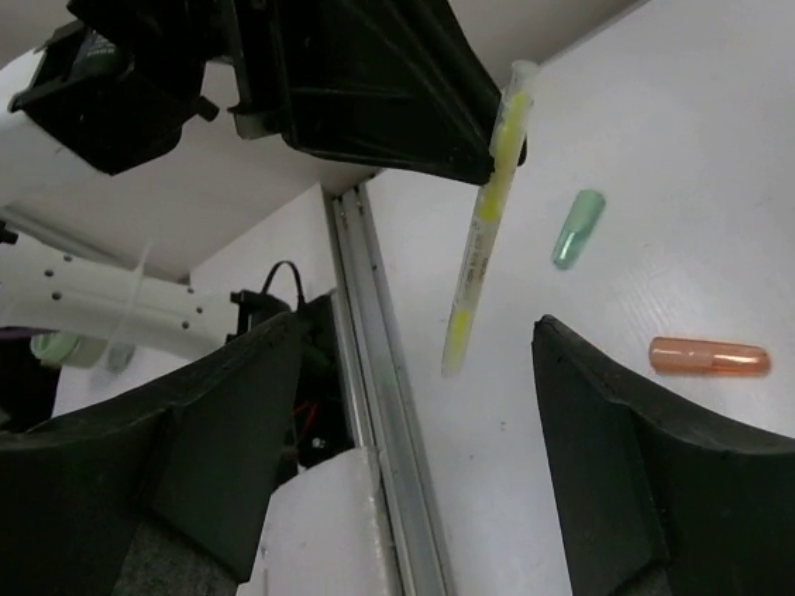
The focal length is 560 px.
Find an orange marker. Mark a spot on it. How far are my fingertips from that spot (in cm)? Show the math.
Where the fingertips would meet: at (414, 325), depth ≈ 14.9 cm
Orange marker: at (673, 355), depth ≈ 44.6 cm
Forward = object depth - fingertip depth = 44.6 - 14.9 = 29.7 cm
Right of the fingertips ≈ 19.7 cm
Down from the fingertips ≈ 6.3 cm
Total distance = √(forward² + right² + down²) = √(29.7² + 19.7² + 6.3²) = 36.2 cm
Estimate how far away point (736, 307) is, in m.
0.447
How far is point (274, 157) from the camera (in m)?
0.756
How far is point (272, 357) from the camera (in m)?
0.123
